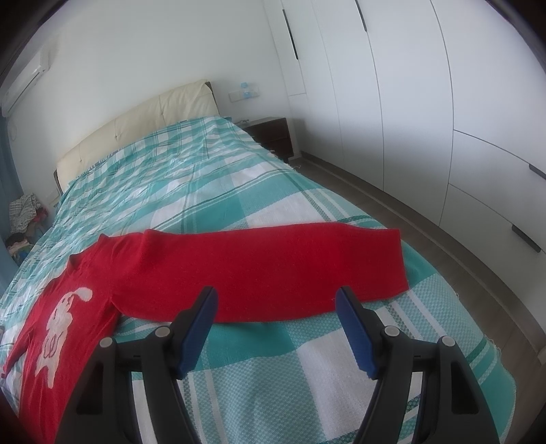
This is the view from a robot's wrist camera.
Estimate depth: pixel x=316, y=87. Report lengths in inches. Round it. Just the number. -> 44
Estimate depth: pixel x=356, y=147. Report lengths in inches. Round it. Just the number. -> 41
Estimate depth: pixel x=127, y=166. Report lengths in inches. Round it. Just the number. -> 42
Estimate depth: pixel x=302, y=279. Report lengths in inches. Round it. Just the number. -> 7
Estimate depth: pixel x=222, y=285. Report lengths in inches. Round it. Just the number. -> 8
